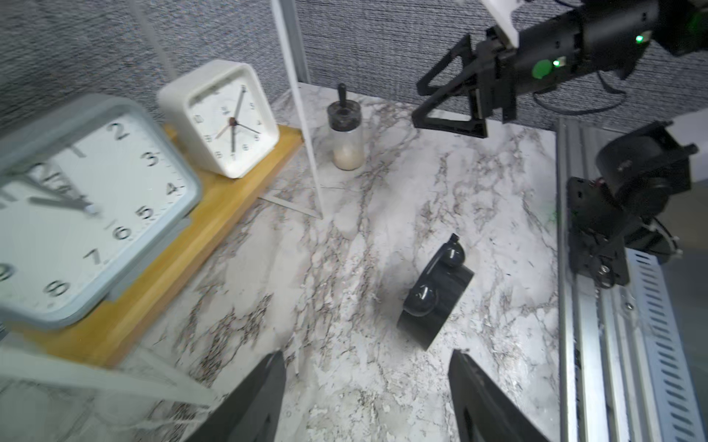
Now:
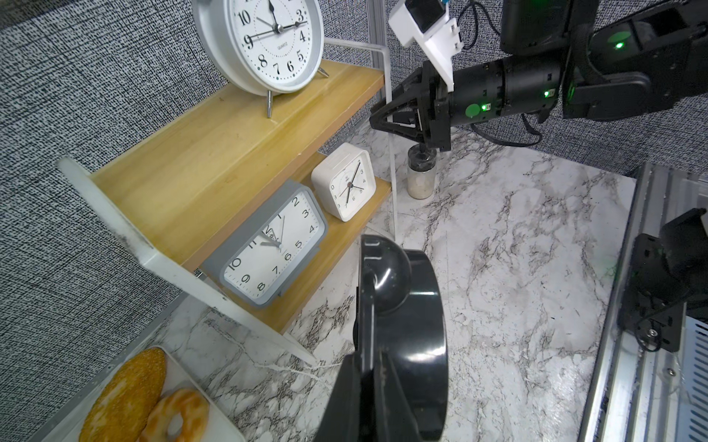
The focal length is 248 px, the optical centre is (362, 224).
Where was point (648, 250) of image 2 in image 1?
[580, 191]
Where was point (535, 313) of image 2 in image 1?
[490, 272]
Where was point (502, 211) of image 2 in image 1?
[440, 173]
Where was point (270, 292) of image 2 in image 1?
[84, 298]
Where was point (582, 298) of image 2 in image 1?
[532, 247]
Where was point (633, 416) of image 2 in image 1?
[607, 364]
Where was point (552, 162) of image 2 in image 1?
hidden
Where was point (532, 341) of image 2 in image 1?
[492, 305]
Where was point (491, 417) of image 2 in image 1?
hidden
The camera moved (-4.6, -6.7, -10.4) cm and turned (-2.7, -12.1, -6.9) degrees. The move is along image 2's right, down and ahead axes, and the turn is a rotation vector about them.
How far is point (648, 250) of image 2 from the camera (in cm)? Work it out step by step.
Same point in image 1: (580, 191)
Lens distortion: small
With the camera's turn undone = (580, 191) rotated by (2.7, 12.1, 6.9) degrees = (702, 206)
Disparity in x = 702 - 648 = 54 px
Pixels from centre = 702 - 362 = 340 px
Depth = (focal length * move right - pixels from centre * move ahead) / disparity = (248 * (-4.6) - 340 * (-10.4)) / 54 = (-1140.8 - (-3536)) / 54 = 2395.2 / 54 = 44.4 cm
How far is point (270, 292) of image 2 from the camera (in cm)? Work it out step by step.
Same point in image 1: (84, 298)
Lens distortion: small
With the camera's turn undone = (84, 298) rotated by (2.7, 12.1, 6.9) degrees = (178, 249)
Disparity in x = 178 - 270 = -92 px
Pixels from centre = 178 - 362 = -184 px
Depth = (focal length * move right - pixels from centre * move ahead) / disparity = (248 * (-4.6) - (-184) * (-10.4)) / (-92) = (-1140.8 - 1913.6) / (-92) = -3054.4 / (-92) = 33.2 cm
